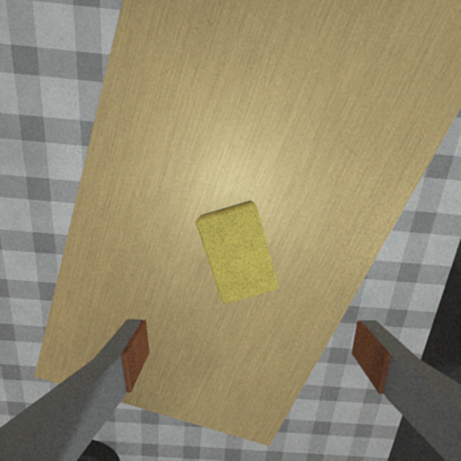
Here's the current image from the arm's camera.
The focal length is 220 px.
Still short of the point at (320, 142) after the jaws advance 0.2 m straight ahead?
nope
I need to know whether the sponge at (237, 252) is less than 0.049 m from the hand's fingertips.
nope
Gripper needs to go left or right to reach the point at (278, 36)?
right
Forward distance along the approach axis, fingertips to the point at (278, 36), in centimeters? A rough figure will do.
14 cm
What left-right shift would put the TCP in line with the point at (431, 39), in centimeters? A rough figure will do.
17 cm to the right
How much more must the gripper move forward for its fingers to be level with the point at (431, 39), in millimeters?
141 mm
